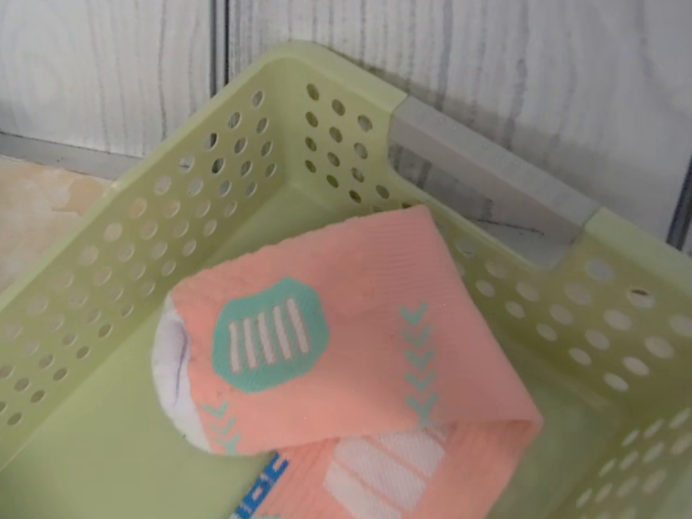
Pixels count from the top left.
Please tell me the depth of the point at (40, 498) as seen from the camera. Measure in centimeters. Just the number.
23.2
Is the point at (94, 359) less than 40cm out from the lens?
Yes
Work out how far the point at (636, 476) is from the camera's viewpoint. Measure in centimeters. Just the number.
21.4
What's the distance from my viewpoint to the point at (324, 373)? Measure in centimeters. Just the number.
23.3
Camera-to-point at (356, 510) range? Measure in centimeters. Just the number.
23.1
